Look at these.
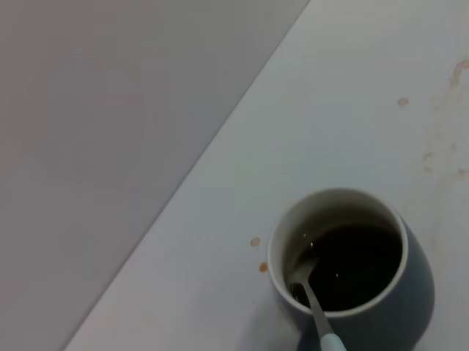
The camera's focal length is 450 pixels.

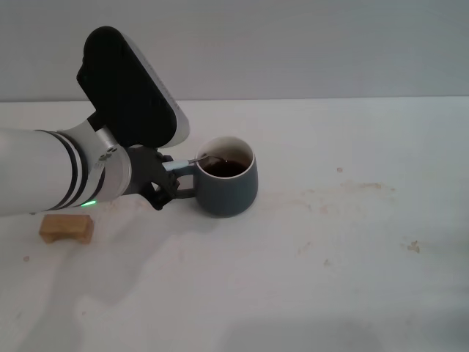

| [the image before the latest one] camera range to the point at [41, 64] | 32.5 cm |
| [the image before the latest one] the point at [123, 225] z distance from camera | 42.8 cm |
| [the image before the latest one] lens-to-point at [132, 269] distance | 43.2 cm |
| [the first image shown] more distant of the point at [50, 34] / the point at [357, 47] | The point at [357, 47] |
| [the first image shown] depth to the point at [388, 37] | 45.4 cm |
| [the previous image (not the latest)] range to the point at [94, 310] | 42.5 cm |
